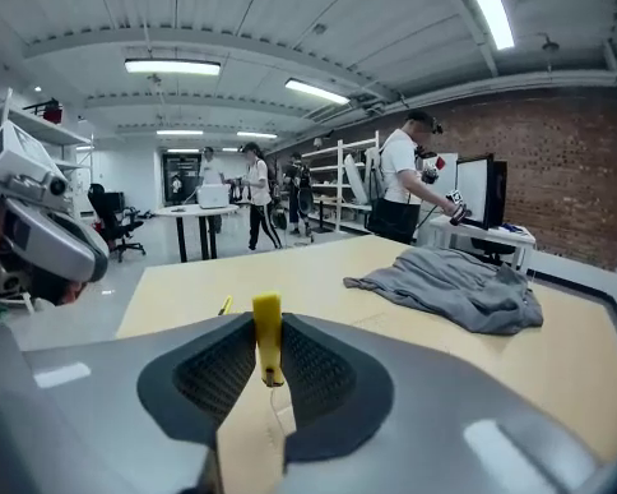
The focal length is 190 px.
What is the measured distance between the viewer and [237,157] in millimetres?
4810

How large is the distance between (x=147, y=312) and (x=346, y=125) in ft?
17.772

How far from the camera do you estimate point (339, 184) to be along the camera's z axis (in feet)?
13.603

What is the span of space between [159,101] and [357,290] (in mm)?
4673

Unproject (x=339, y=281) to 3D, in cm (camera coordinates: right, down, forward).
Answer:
(8.5, 9.4, 53.2)

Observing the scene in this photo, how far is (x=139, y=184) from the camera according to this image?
4.238 meters

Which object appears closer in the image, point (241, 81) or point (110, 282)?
point (110, 282)

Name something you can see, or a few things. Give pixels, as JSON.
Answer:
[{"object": "knife", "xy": [267, 319]}]

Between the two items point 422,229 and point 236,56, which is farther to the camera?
point 422,229

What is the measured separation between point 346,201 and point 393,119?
2065 millimetres

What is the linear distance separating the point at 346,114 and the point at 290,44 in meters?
2.319

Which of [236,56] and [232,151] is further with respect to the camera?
[232,151]

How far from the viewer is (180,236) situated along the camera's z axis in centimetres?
211.4

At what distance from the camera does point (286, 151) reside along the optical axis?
16.593 feet

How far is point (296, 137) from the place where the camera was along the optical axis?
16.520ft

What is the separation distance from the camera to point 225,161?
4691mm

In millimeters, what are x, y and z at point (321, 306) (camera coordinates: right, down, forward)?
(30, 130, 420)

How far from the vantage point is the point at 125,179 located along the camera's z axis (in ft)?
13.030
